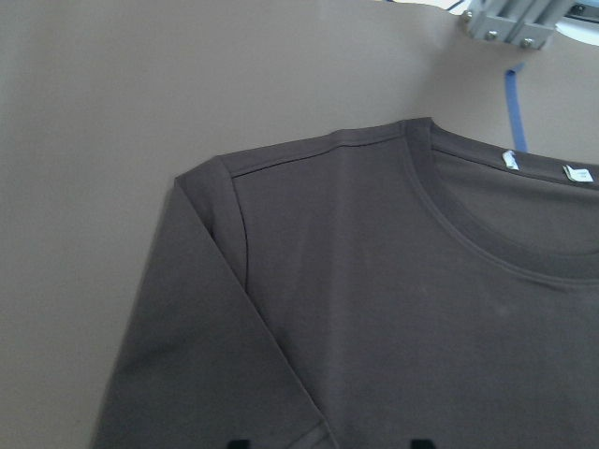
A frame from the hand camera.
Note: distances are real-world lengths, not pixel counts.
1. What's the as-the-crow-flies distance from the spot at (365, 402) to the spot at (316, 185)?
0.132 m
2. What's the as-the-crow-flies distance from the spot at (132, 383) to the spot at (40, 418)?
0.043 m
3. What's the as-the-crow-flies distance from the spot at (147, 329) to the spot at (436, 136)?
0.230 m
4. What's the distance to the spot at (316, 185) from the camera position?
0.281 m
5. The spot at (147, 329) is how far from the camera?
0.228 m
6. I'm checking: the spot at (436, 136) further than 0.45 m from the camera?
No
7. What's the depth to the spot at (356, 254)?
0.263 m
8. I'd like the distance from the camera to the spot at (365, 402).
0.227 m
